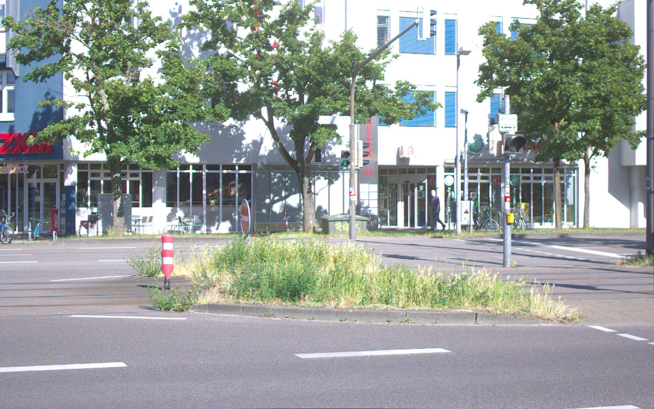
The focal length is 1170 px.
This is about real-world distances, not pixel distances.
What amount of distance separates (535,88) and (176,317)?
28603 mm

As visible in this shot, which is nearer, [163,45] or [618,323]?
[618,323]

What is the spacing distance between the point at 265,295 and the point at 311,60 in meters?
30.7

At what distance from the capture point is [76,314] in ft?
45.5

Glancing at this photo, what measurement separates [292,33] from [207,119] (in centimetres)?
470

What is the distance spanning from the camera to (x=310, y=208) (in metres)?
50.9

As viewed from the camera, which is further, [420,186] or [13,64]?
[420,186]

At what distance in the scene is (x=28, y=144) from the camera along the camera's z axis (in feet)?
152

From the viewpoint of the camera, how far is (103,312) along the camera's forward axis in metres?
14.1

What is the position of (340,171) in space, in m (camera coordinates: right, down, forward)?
(0.67, -1.24, 51.46)

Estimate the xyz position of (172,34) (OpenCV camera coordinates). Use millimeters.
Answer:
(-5232, -5640, 39996)

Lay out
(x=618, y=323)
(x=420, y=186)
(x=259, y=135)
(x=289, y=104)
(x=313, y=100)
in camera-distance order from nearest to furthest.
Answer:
(x=618, y=323) < (x=289, y=104) < (x=313, y=100) < (x=259, y=135) < (x=420, y=186)

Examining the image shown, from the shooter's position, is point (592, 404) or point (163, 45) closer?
point (592, 404)

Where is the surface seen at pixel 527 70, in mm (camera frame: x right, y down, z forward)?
(7182, -4583, 41328)

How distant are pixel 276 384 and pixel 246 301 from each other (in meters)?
4.89

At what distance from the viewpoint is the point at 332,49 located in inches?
1715

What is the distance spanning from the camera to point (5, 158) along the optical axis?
46.9m

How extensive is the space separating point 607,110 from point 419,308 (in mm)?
30979

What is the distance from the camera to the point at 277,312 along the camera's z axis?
43.8 feet

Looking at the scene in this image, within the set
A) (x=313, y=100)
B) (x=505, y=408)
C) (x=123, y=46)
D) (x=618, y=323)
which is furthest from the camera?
(x=313, y=100)

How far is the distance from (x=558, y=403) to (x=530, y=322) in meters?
4.47

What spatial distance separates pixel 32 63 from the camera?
3914 centimetres

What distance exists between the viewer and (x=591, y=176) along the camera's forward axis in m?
55.5
